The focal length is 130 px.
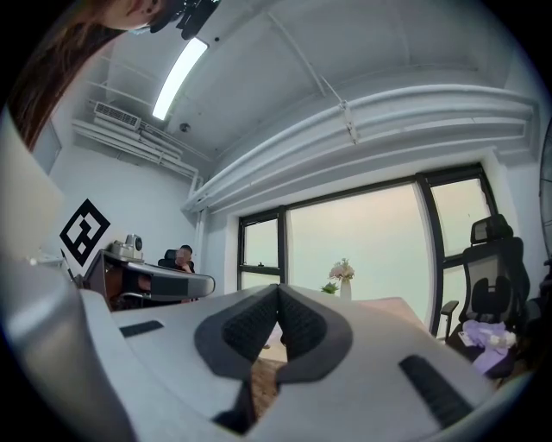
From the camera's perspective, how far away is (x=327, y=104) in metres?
1.348

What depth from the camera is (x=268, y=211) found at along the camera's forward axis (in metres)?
2.023

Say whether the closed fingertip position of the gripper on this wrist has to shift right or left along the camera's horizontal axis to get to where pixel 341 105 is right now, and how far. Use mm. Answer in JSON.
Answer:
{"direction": "right", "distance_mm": 436}

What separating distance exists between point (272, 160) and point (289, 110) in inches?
49.90

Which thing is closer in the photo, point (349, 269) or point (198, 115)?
point (349, 269)

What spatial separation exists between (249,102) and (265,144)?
4.337ft

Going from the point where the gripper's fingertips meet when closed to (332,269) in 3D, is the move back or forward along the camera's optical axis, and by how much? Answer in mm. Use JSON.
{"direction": "forward", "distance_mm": 747}

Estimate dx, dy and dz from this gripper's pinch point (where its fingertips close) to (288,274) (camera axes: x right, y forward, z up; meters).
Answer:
(0.132, 1.530, -0.659)

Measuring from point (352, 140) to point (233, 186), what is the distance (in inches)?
58.92

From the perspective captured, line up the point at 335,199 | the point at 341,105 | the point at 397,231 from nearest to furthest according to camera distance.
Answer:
the point at 341,105 → the point at 397,231 → the point at 335,199

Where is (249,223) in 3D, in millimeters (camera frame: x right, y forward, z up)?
(-509, 2227, -56)

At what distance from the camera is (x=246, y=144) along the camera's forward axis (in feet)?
7.151

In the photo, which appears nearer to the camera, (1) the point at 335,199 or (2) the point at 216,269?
(1) the point at 335,199

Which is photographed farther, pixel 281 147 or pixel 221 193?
pixel 221 193

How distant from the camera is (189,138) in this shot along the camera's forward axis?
2.100 meters

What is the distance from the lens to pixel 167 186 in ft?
7.140

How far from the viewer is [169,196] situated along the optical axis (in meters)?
2.199

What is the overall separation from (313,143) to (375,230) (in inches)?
42.11

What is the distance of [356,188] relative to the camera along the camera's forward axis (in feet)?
4.382

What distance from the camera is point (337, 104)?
125.9 cm

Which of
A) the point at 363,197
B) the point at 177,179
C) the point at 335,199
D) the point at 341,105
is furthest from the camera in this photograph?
the point at 177,179

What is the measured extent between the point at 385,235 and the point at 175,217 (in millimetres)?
3411

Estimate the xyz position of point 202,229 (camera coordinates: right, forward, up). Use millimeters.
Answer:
(-1541, 2393, -186)

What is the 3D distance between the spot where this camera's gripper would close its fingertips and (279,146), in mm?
1182

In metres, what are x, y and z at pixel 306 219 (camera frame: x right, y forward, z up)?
(0.367, 1.705, 0.003)

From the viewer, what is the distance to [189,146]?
229.4 centimetres

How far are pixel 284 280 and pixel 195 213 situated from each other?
7.829ft
